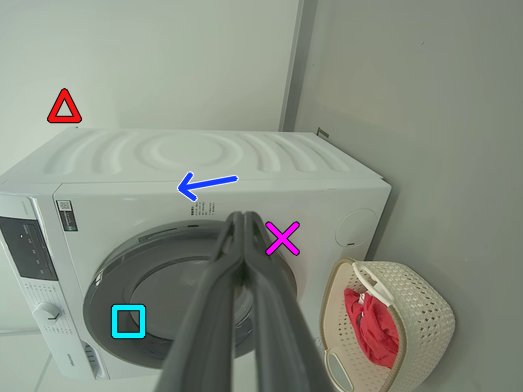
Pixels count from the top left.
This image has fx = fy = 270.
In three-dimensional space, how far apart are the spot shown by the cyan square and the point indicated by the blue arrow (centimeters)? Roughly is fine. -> 37 cm
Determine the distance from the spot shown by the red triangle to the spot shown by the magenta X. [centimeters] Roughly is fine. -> 98 cm
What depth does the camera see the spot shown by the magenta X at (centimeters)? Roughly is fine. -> 58 cm
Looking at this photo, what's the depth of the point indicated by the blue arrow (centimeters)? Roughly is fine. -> 45 cm
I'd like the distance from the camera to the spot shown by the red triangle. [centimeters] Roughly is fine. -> 94 cm
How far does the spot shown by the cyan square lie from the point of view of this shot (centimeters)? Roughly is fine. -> 56 cm
